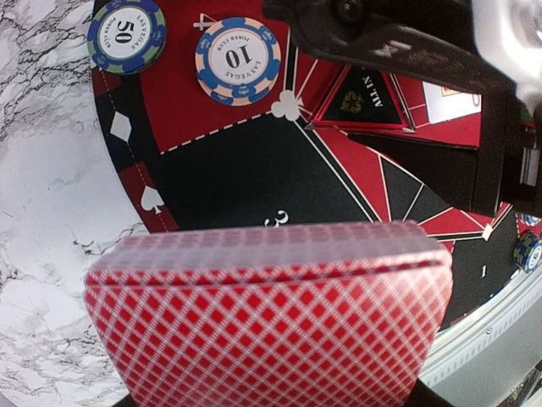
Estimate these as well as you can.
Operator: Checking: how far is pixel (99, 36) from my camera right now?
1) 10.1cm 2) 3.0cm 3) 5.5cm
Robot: 1
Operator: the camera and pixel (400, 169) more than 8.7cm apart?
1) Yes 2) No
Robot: 1
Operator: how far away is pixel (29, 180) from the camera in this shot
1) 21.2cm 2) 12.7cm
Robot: 2
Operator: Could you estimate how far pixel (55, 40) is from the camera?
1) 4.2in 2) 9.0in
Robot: 1
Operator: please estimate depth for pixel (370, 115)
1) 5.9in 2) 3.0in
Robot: 1
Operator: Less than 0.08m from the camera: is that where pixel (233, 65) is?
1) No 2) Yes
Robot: 1
